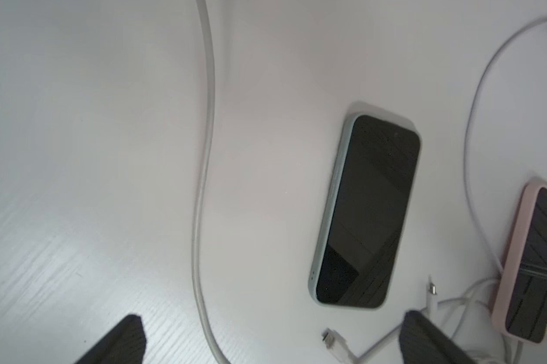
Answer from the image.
would 38 cm of forward travel leave the gripper short of the pink-cased phone No
For alignment with the pink-cased phone, is a rightward move of the end effector required? Yes
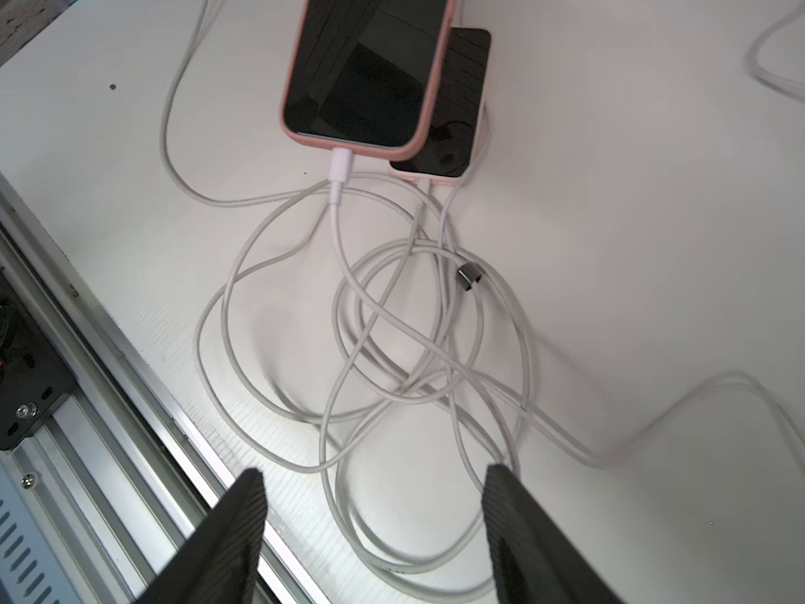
would 7 cm of forward travel leave the gripper short of the pink case @ (370, 51) Yes
